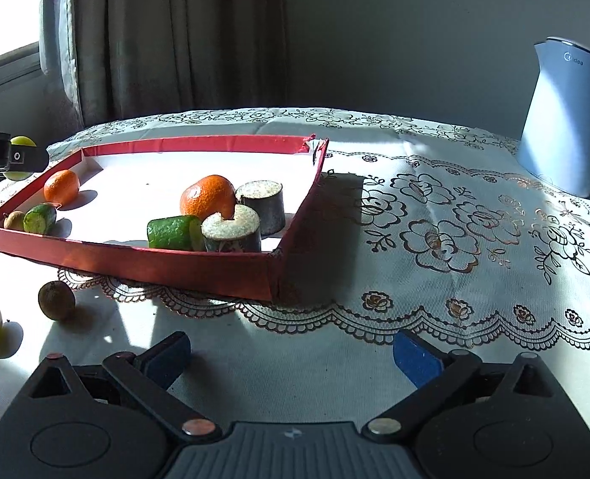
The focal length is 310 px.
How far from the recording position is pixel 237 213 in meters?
0.19

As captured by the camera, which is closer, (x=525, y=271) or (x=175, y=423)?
(x=175, y=423)

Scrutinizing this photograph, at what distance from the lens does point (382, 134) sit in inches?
17.51

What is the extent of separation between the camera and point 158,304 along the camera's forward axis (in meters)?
0.18

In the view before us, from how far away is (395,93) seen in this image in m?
1.09

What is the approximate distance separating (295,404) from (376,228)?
0.15 metres

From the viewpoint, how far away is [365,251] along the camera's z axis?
0.710ft

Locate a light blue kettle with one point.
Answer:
(570, 117)

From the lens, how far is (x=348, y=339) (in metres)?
0.16

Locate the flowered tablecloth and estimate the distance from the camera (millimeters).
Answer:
(443, 239), 228 millimeters

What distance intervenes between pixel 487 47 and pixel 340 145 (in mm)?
1004

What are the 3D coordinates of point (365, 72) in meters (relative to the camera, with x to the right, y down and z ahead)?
(0.274, -0.653, 1.093)

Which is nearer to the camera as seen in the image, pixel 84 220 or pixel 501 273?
pixel 501 273

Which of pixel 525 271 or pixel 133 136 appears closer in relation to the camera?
pixel 525 271

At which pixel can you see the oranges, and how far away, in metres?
[207,198], 0.212 metres

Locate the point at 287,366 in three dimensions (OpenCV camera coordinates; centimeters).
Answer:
(-0.3, 6.1, 14.4)

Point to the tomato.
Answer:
(21, 142)

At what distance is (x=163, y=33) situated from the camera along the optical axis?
2.289 ft

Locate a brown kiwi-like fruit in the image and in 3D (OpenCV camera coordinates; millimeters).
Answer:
[57, 299], at (-145, 34, 150)

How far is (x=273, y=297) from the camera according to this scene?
174 mm

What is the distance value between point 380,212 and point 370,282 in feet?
0.29

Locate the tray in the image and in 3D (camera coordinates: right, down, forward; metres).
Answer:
(135, 264), at (-0.096, 0.014, 0.174)

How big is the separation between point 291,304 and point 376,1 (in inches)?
49.12
